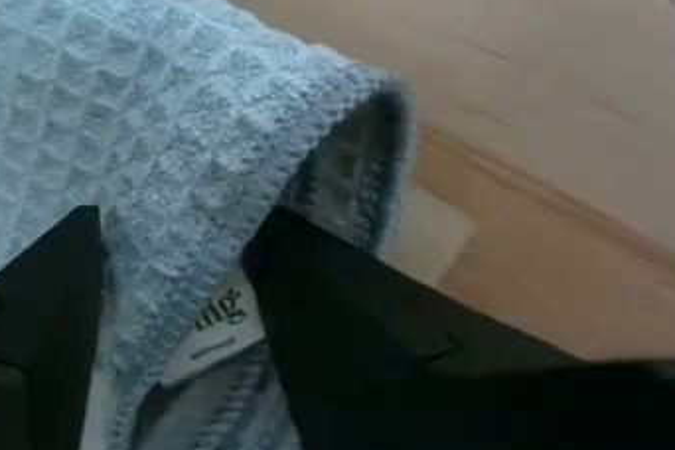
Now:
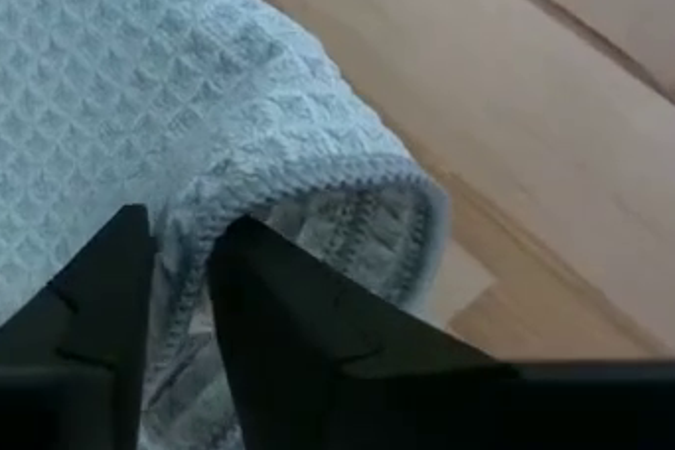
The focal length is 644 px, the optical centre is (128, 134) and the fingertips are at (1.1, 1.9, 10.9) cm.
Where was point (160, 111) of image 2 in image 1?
[64, 112]
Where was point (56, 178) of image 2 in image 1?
out of view
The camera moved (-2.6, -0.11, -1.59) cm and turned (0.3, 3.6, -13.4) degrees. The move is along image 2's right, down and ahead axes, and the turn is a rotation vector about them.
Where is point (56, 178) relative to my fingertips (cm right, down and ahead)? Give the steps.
Same point in image 1: out of view, so can't triangulate
Depth by eye ≈ 14.0 cm
Right of the camera = (x - centre x) · depth / focal length = (56 - 128) · 14.0 / 644 = -1.6 cm
Down from the camera = (y - centre y) · depth / focal length = (178 - 134) · 14.0 / 644 = 1.0 cm
From the fingertips = (right, down, depth) - fingertips = (-1.6, 1.0, 14.0) - (1.1, 1.9, 10.9) = (-2.7, -0.9, 3.1) cm
Between the fingers? no
